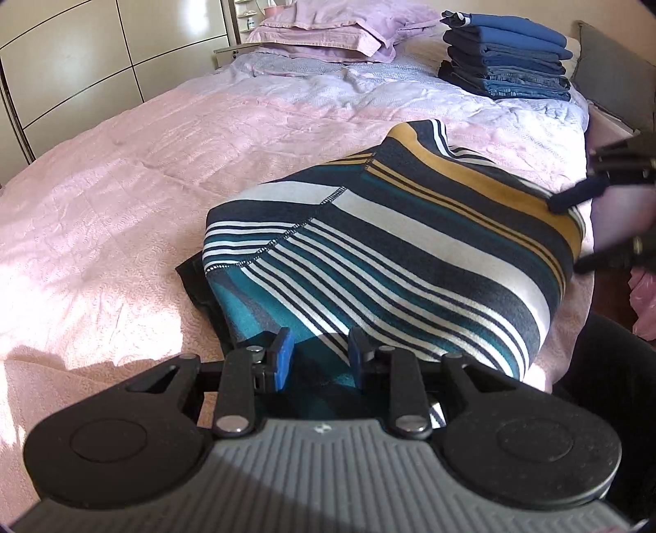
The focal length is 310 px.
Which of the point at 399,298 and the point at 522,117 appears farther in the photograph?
the point at 522,117

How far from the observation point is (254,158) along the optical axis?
42.7 centimetres

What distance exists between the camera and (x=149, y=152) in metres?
0.532

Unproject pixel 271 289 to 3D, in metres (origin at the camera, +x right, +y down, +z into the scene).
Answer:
(-0.032, 0.014, 0.183)

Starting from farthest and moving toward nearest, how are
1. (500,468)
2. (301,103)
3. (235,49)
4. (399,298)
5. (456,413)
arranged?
(235,49), (301,103), (399,298), (456,413), (500,468)

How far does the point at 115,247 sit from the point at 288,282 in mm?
260

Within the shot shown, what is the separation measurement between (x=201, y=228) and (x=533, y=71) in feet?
2.894

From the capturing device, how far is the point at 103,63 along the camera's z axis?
1.101 m

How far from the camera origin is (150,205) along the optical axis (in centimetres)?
36.8

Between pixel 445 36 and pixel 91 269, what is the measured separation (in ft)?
3.323

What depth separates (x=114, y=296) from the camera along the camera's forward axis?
0.240 m

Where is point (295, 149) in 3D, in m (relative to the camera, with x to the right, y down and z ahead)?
(-0.042, -0.172, 0.425)

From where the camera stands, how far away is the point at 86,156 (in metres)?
0.625

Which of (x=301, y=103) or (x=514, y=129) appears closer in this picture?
(x=514, y=129)

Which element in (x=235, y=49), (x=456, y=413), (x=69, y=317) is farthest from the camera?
(x=235, y=49)

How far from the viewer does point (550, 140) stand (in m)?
0.382

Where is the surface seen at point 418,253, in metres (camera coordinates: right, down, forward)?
(0.058, -0.008, 0.180)

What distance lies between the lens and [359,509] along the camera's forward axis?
0.039 metres

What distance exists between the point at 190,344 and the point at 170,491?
17.5 cm

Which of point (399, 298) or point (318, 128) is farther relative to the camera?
point (318, 128)

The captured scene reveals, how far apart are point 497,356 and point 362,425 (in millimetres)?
99

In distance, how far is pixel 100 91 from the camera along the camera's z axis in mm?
1184

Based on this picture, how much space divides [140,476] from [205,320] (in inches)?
7.09
